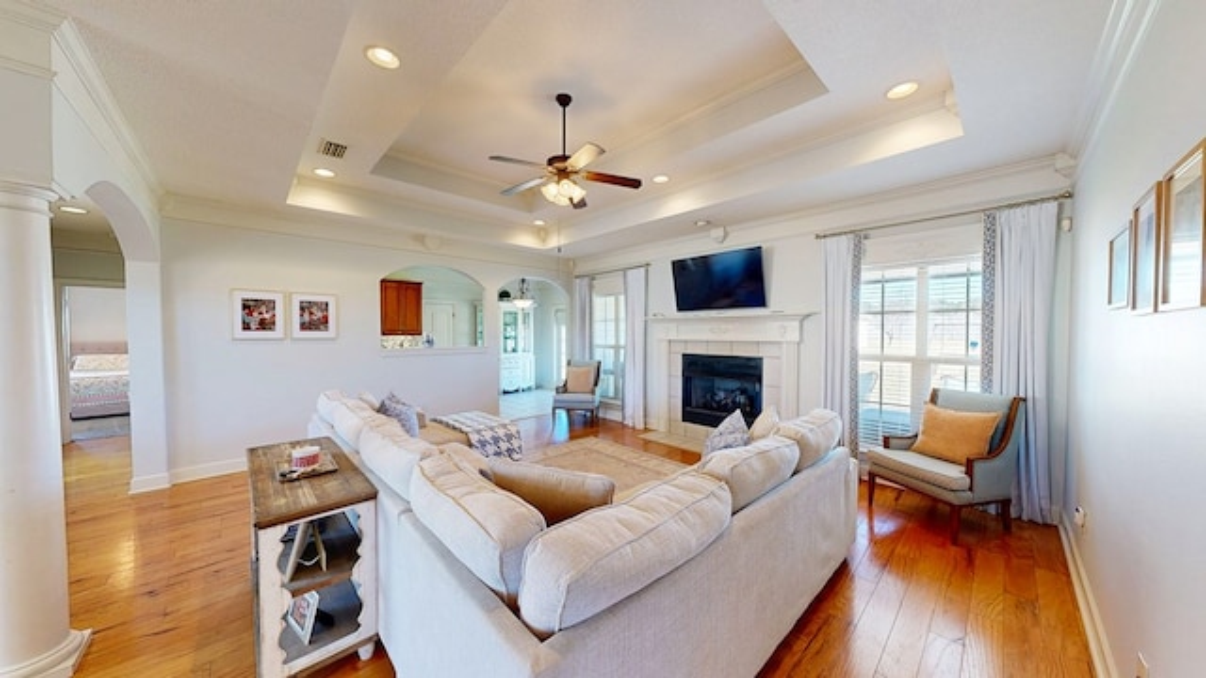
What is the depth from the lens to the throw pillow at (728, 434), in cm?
223.0
